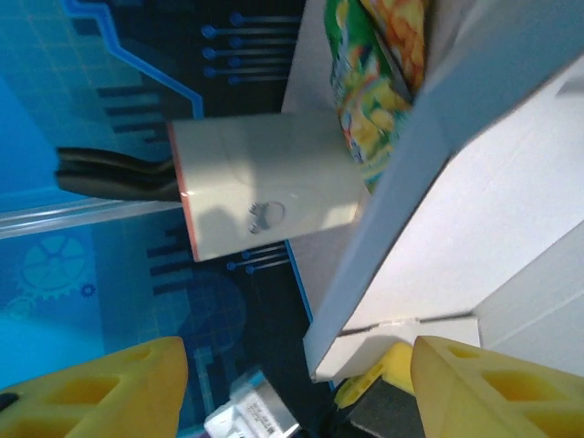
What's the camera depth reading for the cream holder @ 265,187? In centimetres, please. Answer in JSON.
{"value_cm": 36.5}
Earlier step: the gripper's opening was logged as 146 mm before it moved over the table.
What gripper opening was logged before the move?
146 mm
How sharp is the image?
It is somewhat soft and grainy, without crisp detail.
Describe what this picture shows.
Two yellow gripper fingers reach over a blue and black circuit-patterned surface with a pale holder that has something black sticking out of it, next to a grey-and-white box or shelf with colourful snack packets beside it.
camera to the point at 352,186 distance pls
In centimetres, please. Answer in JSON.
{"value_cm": 40.9}
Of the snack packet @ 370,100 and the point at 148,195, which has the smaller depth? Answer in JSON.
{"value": "snack packet @ 370,100"}
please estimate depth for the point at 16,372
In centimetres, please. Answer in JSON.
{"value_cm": 64.4}
